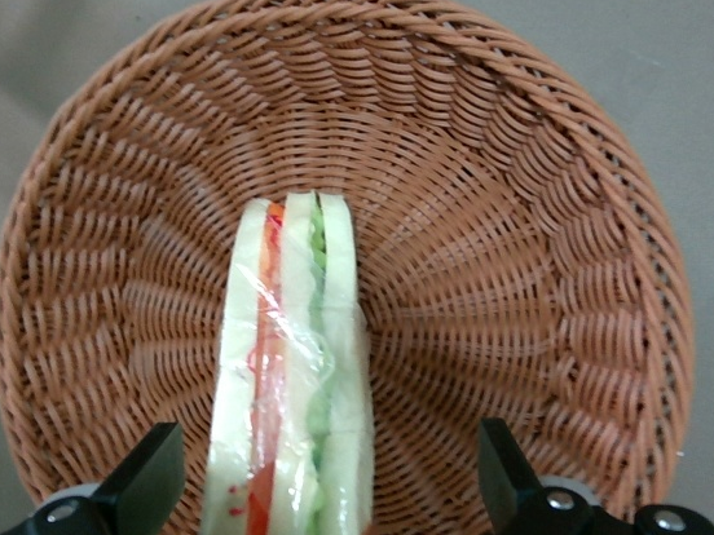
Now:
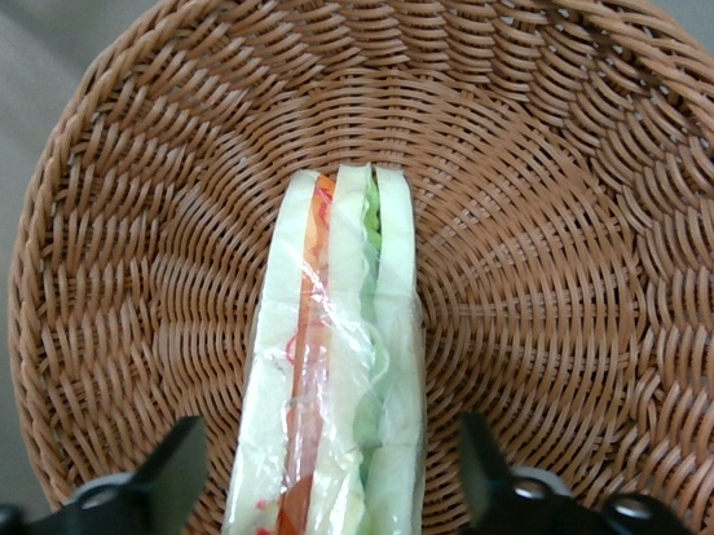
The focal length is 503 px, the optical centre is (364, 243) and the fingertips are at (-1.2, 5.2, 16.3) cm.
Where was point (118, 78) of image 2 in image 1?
[81, 126]
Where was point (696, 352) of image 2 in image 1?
[597, 334]
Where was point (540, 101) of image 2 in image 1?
[459, 127]
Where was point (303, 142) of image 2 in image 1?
[254, 172]
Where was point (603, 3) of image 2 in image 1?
[499, 49]
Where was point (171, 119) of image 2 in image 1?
[132, 158]
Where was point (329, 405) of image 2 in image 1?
[285, 404]
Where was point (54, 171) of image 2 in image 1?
[27, 213]
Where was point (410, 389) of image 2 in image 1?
[353, 385]
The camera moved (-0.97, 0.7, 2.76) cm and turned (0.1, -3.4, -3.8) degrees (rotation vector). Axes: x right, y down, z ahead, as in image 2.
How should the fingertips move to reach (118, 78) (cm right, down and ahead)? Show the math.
In image 1: (81, 126)
Lens distortion: small
Corrected for the turn = (81, 126) rotated by (-0.1, 3.4, 3.8) degrees = (127, 113)
Parallax in y = 113 - 78 = 35 px
Pixels from centre = 113 - 243 = -130 px
Depth = (focal length × move down - pixels from centre × move ahead) / parallax = (503 × 0.7 - (-130) × 2.76) / 35 = (352.1 - (-358.8)) / 35 = 710.9 / 35 = 20.3 cm
Right of the camera ≈ -10.0 cm
Down from the camera ≈ -6.8 cm
From the fingertips = (right, down, depth) - fingertips = (-10.0, -6.8, 20.3) - (-1.2, 5.2, 16.3) = (-8.8, -12.0, 4.0) cm
Between the fingers? no
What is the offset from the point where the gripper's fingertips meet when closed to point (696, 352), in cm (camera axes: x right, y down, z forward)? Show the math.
In image 1: (597, 334)
Lens distortion: small
Corrected for the turn = (597, 334) rotated by (-0.1, 3.4, 3.8) degrees = (628, 354)
Parallax in x = 628 - 696 = -68 px
Pixels from centre = 628 - 364 = 264 px
Depth = (focal length × move right - pixels from centre × move ahead) / parallax = (503 × (-0.97) - 264 × 2.76) / (-68) = (-487.91 - 728.64) / (-68) = -1216.55 / (-68) = 17.9 cm
Right of the camera = (x - centre x) × depth / focal length = (696 - 364) × 17.9 / 503 = 11.8 cm
Down from the camera = (y - centre y) × depth / focal length = (352 - 243) × 17.9 / 503 = 3.9 cm
From the fingertips = (right, down, depth) - fingertips = (11.8, 3.9, 17.9) - (-1.2, 5.2, 16.3) = (13.0, -1.3, 1.6) cm
Between the fingers? no
